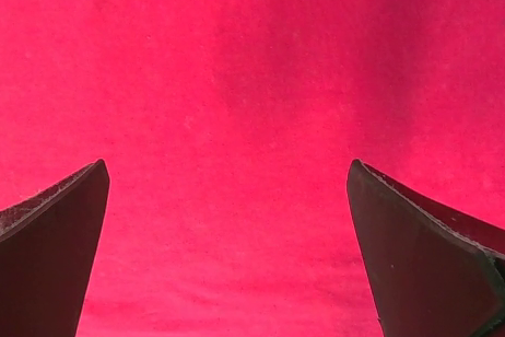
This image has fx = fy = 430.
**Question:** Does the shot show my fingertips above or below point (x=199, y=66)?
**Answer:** below

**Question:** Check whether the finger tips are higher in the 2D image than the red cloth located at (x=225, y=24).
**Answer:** no

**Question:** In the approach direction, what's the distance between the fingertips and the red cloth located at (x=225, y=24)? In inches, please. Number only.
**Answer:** 3.0

